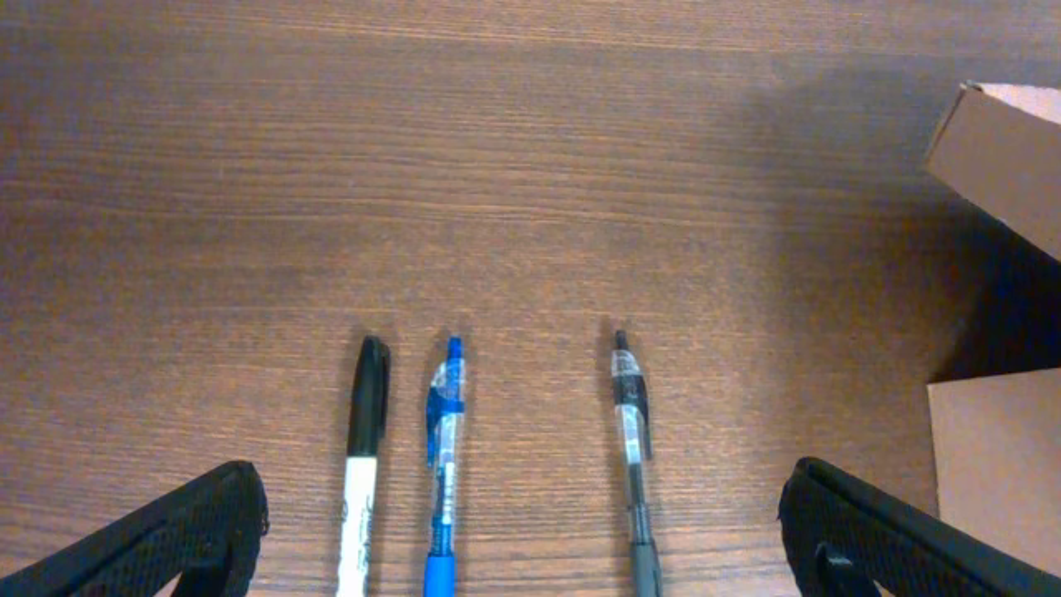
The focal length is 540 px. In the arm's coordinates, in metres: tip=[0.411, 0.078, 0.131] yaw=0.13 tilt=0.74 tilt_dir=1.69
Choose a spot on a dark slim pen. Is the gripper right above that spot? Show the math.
Dark slim pen: at (627, 380)
Spot straight below the gripper: (523, 470)
Offset right in the image: about 0.044 m
Offset up in the image: about 0.038 m
Image right, in the arm's axes = (cos(yaw), sin(yaw)) = (cos(0.13), sin(0.13)) = (0.992, 0.130)
Image up, in the arm's axes = (-sin(yaw), cos(yaw)) = (-0.130, 0.992)
Move = offset right * image right + offset up * image up = 0.044 * (0.992, 0.130) + 0.038 * (-0.130, 0.992) = (0.039, 0.043) m
Target = tip + move = (0.411, 0.078) + (0.039, 0.043) = (0.450, 0.121) m
Distance to move = sqrt(0.039^2 + 0.043^2) = 0.058 m
Lined up (within 0.02 m)? 0.058 >= 0.02, so no
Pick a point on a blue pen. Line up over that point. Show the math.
Blue pen: at (443, 395)
Spot straight below the gripper: (523, 470)
Offset right in the image: about -0.034 m
Offset up in the image: about 0.031 m
Image right, in the arm's axes = (cos(yaw), sin(yaw)) = (cos(0.13), sin(0.13)) = (0.992, 0.130)
Image up, in the arm's axes = (-sin(yaw), cos(yaw)) = (-0.130, 0.992)
Move = offset right * image right + offset up * image up = -0.034 * (0.992, 0.130) + 0.031 * (-0.130, 0.992) = (-0.038, 0.026) m
Target = tip + move = (0.411, 0.078) + (-0.038, 0.026) = (0.373, 0.104) m
Distance to move = sqrt((-0.038)^2 + 0.026^2) = 0.046 m
Lined up before moving (within 0.02 m)? 0.046 >= 0.02, so no
